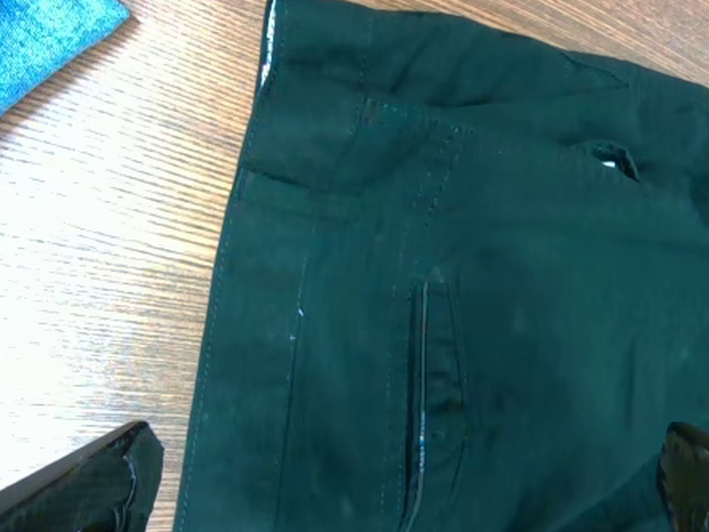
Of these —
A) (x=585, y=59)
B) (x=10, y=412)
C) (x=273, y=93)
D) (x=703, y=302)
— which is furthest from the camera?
(x=703, y=302)

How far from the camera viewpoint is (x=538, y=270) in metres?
0.239

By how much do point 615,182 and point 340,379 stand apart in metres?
0.158

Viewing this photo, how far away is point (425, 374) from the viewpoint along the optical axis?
0.230 metres

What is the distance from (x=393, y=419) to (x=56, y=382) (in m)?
0.133

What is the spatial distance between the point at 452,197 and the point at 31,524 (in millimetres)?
182

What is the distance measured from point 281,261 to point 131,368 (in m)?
0.074

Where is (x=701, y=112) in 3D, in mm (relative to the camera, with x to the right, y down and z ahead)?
(188, -83, 260)

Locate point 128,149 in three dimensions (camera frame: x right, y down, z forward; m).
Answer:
(-0.084, -0.044, 0.204)

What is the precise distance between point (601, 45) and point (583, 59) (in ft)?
0.078

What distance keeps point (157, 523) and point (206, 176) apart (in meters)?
0.148

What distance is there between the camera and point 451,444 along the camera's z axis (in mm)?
234

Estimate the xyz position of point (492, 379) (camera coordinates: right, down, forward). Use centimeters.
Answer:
(6.5, 5.4, 23.9)

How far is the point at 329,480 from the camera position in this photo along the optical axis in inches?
8.55

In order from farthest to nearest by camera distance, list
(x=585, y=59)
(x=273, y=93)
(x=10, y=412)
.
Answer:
(x=585, y=59) > (x=10, y=412) > (x=273, y=93)

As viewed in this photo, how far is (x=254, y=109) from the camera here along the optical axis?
18.5 centimetres

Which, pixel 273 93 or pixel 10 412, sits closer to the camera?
pixel 273 93

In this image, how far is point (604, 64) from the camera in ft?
0.794

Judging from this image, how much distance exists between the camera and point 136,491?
93 mm

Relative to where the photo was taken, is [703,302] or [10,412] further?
[703,302]

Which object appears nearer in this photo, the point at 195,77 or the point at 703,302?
the point at 195,77

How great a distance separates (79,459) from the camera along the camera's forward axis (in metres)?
0.081

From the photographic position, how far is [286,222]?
203 mm
